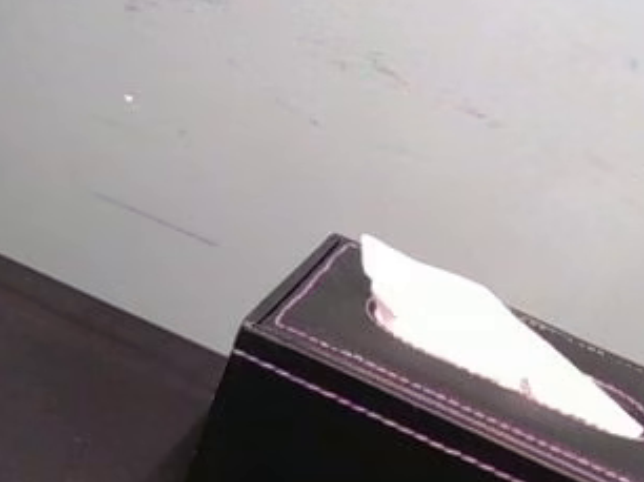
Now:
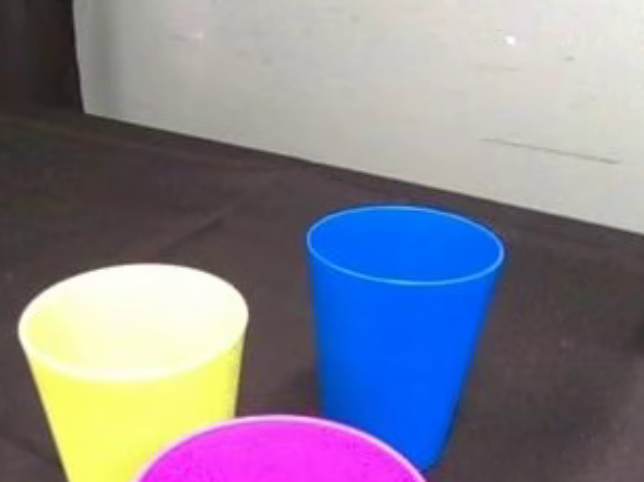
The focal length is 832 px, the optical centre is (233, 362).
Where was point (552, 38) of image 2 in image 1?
[168, 107]
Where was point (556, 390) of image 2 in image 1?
out of view
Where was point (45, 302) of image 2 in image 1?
out of view
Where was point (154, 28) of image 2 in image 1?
out of view
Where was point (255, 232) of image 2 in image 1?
out of view
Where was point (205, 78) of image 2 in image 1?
out of view
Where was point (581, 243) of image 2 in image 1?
[133, 348]
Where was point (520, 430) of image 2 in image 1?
out of view
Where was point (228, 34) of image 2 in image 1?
out of view
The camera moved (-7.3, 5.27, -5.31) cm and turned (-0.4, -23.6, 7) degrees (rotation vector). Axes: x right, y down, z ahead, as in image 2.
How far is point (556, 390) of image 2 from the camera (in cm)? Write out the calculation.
In image 1: out of view, so can't triangulate
Estimated depth: about 34.3 cm
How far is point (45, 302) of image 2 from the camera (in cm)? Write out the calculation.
In image 1: out of view, so can't triangulate
Estimated depth: about 24.2 cm
